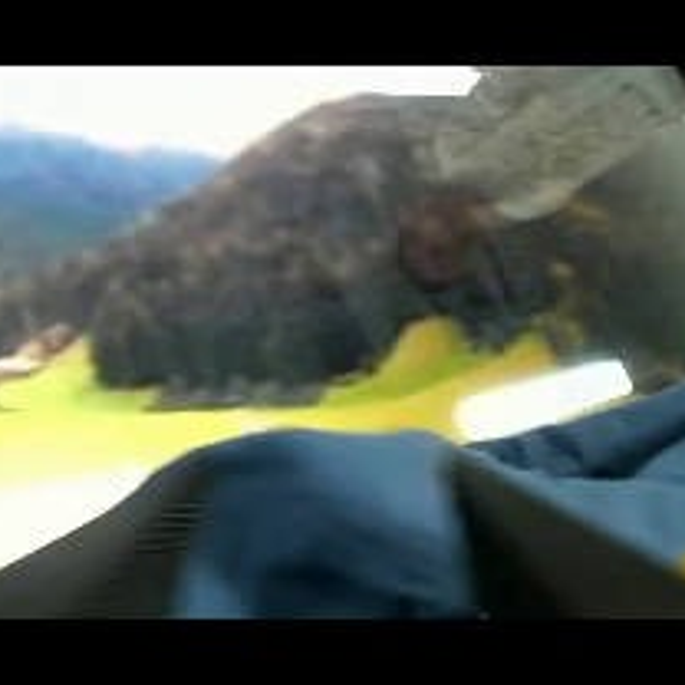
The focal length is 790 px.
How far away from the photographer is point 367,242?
690 mm

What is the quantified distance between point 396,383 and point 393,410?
25 millimetres

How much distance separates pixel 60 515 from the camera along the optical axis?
1.483ft

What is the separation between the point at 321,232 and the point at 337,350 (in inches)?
4.33

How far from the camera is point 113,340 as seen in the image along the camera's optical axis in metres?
0.52

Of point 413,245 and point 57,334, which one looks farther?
point 413,245

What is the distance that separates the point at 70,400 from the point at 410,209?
37.7cm

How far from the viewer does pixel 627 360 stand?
0.81 m

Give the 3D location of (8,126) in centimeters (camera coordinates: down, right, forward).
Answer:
(-15.1, -23.4, 54.9)

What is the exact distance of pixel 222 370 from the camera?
55.7 cm

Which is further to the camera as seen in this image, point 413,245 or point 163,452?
point 413,245

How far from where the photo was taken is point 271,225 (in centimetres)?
64.1

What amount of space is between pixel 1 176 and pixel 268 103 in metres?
0.26

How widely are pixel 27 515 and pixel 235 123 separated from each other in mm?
372

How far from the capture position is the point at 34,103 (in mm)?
569

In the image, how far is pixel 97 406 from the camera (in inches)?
19.51

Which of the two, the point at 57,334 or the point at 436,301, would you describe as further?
the point at 436,301

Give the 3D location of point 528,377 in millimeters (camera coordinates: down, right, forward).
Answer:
(32, 169, 725)

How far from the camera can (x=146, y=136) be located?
0.61m

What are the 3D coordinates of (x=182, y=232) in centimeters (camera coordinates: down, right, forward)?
(-8.3, -11.9, 59.0)

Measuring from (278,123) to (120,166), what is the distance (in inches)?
6.51
